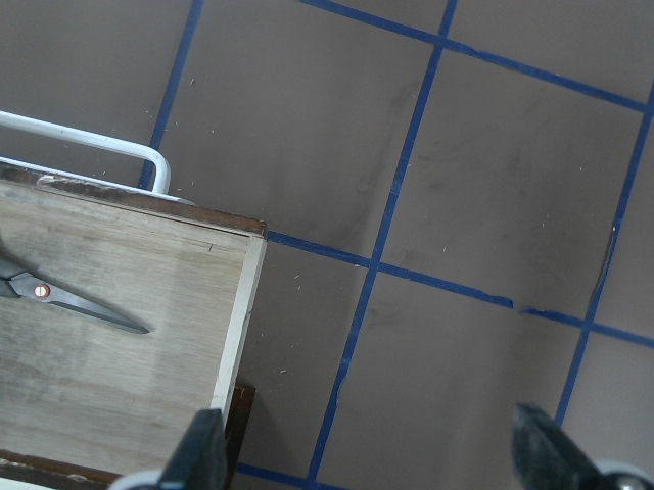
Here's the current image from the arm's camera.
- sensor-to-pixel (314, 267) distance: 0.48 m.
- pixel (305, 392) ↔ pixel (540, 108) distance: 0.38 m.
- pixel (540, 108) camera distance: 0.49 m.
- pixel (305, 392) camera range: 0.49 m.
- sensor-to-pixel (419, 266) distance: 0.49 m.
